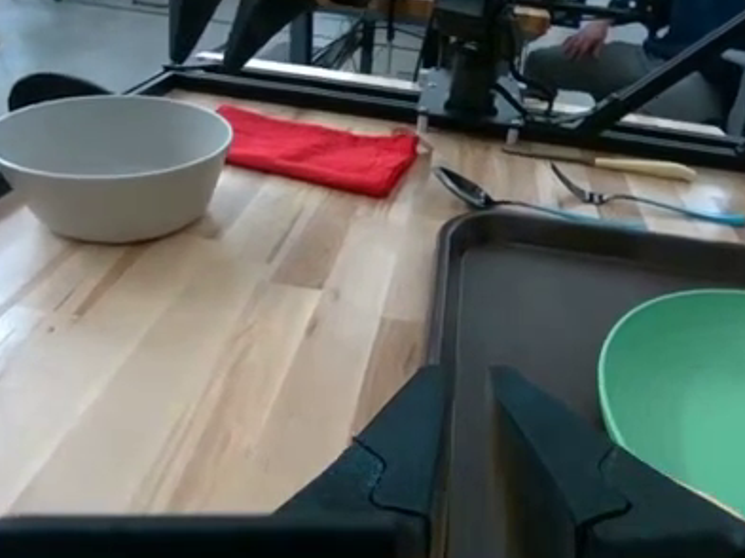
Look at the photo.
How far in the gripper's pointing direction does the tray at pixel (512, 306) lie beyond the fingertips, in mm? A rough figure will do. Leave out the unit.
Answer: 317
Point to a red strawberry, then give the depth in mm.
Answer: Not in view.
